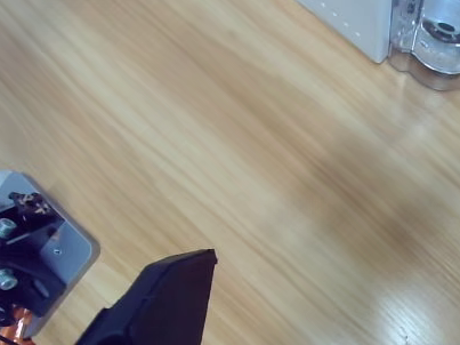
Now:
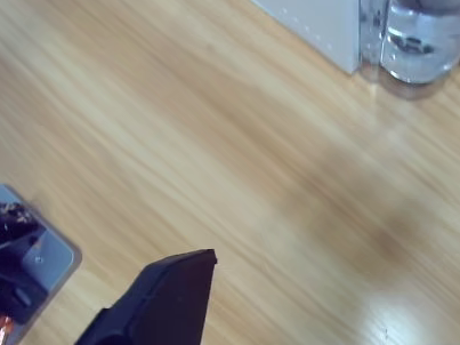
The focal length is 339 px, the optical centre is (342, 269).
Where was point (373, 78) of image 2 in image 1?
[403, 67]
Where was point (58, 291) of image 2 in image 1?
[77, 284]
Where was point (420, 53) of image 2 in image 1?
[453, 41]
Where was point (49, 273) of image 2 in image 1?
[68, 265]
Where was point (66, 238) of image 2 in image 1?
[84, 229]
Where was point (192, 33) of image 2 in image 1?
[212, 18]
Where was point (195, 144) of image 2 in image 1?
[214, 136]
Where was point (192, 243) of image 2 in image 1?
[208, 237]
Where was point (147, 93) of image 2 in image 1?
[166, 81]
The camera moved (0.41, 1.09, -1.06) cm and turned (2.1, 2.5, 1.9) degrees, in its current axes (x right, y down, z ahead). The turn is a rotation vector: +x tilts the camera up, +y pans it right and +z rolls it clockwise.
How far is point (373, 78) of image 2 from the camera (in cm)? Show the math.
Match in image 1: (403, 67)
Lens distortion: small
Corrected for the turn = (403, 67) rotated by (-2.1, -2.5, -1.9) degrees = (380, 83)
Parallax in x = 380 - 373 = 7 px, too small to triangulate
Estimated depth ≈ 28.9 cm
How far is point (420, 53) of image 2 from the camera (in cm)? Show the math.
Match in image 1: (453, 41)
Lens distortion: small
Corrected for the turn = (453, 41) rotated by (-2.1, -2.5, -1.9) degrees = (427, 58)
Parallax in x = 427 - 420 = 7 px, too small to triangulate
Estimated depth ≈ 23.6 cm
